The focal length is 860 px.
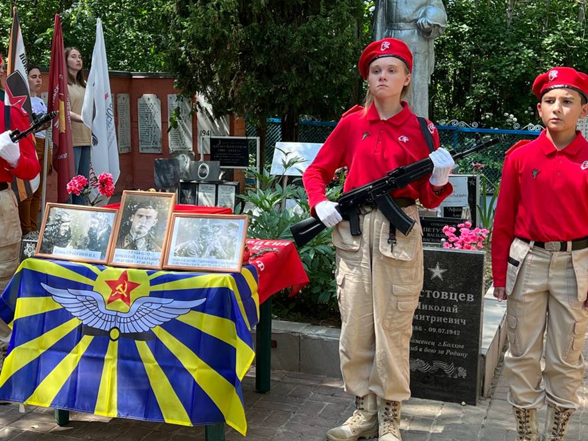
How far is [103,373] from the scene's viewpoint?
4619 millimetres

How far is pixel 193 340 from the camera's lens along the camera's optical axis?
14.8ft

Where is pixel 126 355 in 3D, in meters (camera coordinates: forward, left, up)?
(4.59, 0.91, -0.73)

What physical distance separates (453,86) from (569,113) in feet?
52.4

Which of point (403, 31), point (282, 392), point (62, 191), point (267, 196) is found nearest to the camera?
point (282, 392)

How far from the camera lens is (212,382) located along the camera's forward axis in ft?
14.7

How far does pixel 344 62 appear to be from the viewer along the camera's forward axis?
40.0 feet

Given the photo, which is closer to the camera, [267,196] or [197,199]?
[267,196]

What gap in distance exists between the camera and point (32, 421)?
5039 millimetres

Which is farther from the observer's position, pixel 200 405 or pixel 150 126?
pixel 150 126

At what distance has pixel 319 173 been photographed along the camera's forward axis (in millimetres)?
4820

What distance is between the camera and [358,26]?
12644mm

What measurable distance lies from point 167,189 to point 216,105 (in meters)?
2.15

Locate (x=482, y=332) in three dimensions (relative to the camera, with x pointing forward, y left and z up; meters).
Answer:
(5.95, -1.30, -0.77)

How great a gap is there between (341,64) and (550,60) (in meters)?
8.64

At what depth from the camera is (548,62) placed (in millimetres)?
19097

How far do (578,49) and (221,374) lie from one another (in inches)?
665

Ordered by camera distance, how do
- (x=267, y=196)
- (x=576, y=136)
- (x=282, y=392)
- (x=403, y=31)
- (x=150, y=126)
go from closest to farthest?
(x=576, y=136) < (x=282, y=392) < (x=267, y=196) < (x=403, y=31) < (x=150, y=126)

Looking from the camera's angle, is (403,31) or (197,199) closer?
(197,199)

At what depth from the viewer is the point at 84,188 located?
6569 mm

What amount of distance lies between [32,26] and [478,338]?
15.6 metres

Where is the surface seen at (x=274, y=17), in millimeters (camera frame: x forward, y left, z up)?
(12387, 287, 2925)

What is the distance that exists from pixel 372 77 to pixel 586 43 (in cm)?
1618
